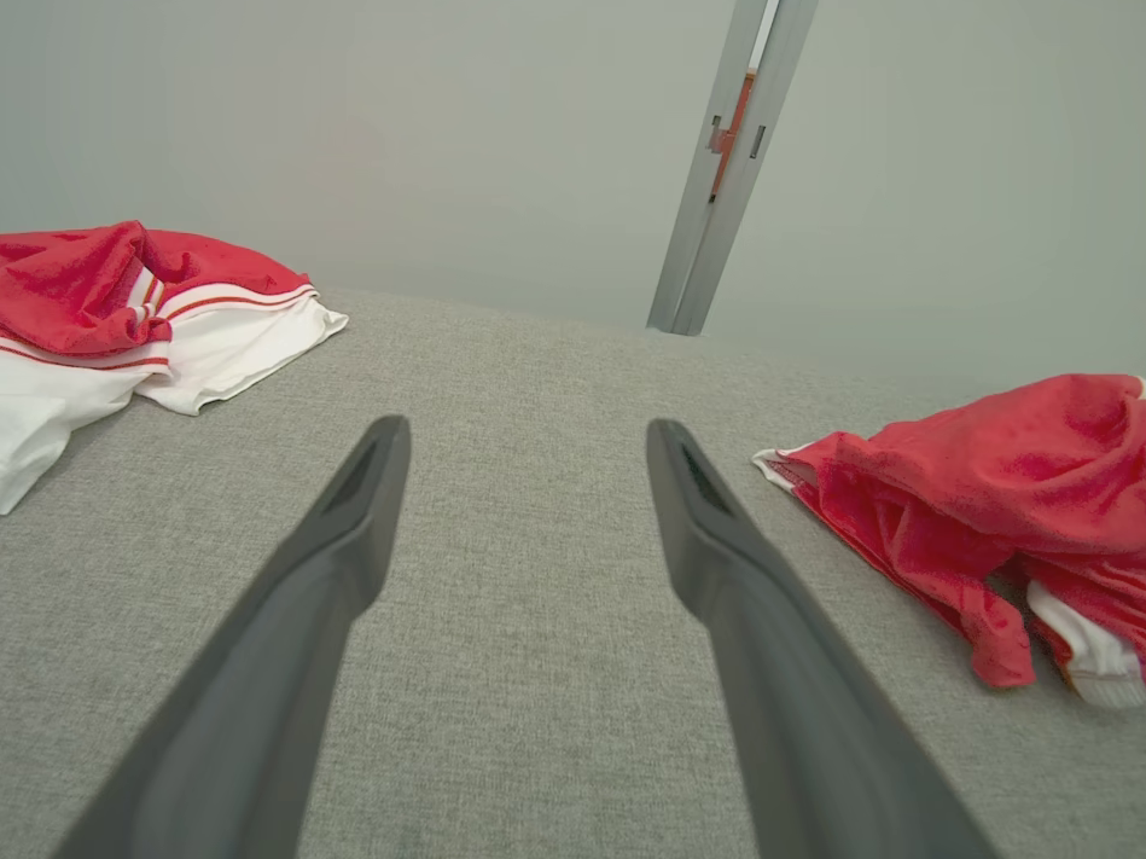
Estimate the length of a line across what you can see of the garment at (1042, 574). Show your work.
Real size ≈ 11.6 cm
Opposite edges: (1004, 392), (1063, 675)
Apparent size = √((1063 - 1004)² + (675 - 392)²) = 289 px
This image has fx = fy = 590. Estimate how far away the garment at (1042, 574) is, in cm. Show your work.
Distance from the camera = focal length · real size / apparent size = 590 · 11.6 / 289 = 23.7 cm
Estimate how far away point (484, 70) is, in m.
0.627
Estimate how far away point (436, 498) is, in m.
0.263
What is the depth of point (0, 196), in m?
0.724
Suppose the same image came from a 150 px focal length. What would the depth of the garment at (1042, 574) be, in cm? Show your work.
Distance from the camera = focal length · real size / apparent size = 150 · 11.6 / 289 = 6.0 cm
